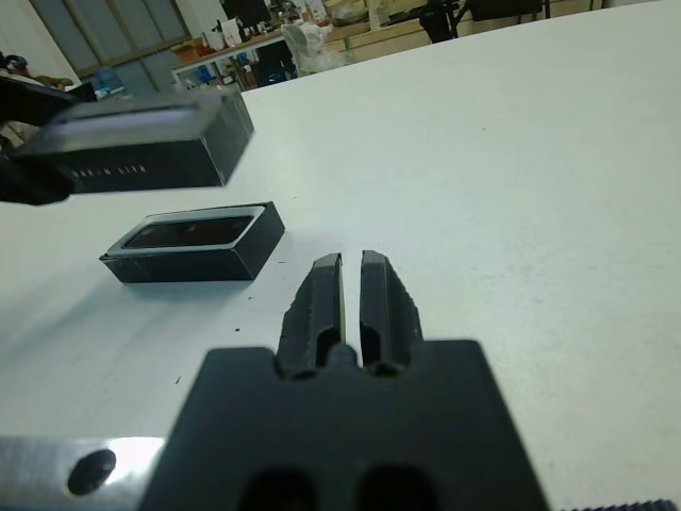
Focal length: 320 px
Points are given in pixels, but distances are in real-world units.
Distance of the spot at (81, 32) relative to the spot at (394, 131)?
4803 millimeters

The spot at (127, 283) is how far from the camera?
209 millimeters or so.

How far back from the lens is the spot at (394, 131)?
Approximately 291 millimeters.

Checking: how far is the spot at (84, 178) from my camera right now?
160 millimeters from the camera.

